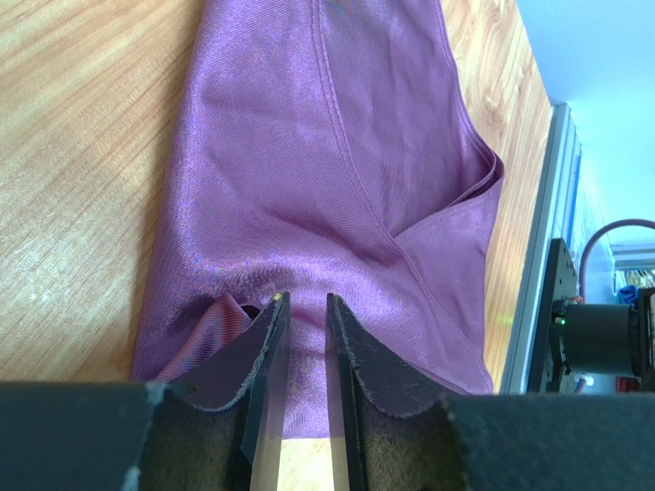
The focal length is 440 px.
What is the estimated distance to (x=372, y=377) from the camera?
3.15 inches

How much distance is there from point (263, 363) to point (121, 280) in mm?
61

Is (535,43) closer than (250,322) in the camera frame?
No

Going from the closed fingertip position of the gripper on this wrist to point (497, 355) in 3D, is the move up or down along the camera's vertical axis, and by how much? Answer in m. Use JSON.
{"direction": "down", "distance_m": 0.062}

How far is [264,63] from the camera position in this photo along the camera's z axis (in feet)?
0.556

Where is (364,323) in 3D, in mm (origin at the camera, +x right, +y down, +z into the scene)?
(16, 34, 196)

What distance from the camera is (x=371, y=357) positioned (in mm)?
92

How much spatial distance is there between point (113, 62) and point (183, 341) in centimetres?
8.6

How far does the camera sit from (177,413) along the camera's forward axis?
35 mm

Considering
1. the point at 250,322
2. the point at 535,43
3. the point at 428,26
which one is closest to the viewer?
the point at 250,322

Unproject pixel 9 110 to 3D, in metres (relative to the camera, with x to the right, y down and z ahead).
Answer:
(-0.079, -0.034, 0.106)

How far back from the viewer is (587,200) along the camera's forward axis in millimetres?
607

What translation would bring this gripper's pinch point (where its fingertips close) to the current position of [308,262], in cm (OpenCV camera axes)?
(0.0, -1.4, 2.4)

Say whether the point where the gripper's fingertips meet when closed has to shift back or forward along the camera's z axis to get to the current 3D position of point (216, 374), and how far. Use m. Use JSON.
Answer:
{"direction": "back", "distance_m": 0.069}

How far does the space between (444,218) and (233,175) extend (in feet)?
0.490

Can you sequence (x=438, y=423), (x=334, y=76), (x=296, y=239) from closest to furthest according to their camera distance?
(x=438, y=423) → (x=296, y=239) → (x=334, y=76)

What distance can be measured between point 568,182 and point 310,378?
48.6 centimetres

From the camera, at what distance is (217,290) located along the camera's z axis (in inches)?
5.62

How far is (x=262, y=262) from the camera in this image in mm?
156

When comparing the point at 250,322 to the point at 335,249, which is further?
the point at 335,249

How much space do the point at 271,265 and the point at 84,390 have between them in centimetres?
12.7

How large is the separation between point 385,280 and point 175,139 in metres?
0.113

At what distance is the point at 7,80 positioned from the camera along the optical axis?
0.106 meters

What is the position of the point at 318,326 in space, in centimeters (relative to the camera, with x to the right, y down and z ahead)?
(-0.4, 3.2, 17.7)

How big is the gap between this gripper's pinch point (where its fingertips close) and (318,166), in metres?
0.066

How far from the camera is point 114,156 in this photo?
0.126m

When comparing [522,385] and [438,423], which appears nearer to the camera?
[438,423]
